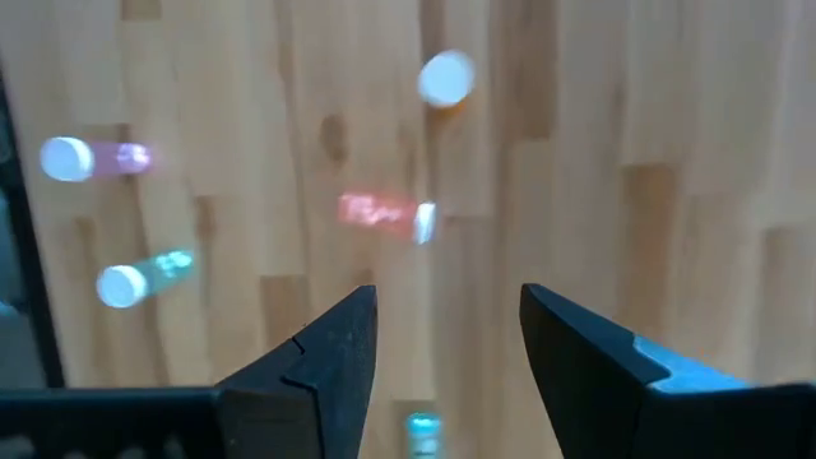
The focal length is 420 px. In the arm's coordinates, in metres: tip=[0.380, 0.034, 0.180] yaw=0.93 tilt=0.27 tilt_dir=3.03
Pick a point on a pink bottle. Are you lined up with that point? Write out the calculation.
Pink bottle: pixel (78, 160)
Going straight down, the gripper lands at: (467, 223)
Offset right in the image ≈ -0.235 m
Offset up in the image ≈ 0.044 m
Image right, in the arm's axes = (cos(yaw), sin(yaw)) = (cos(0.93), sin(0.93)) = (0.598, 0.802)
Image up, in the arm's axes = (-sin(yaw), cos(yaw)) = (-0.802, 0.598)
Move = offset right × image right + offset up × image up = -0.235 × (0.598, 0.802) + 0.044 × (-0.802, 0.598) = (-0.176, -0.162) m
Target = tip + move = (0.380, 0.034) + (-0.176, -0.162) = (0.204, -0.128) m
Distance to move = √((-0.176)² + (-0.162)²) = 0.239 m
Lined up (within 0.02 m)? 0.239 ≥ 0.02, so no
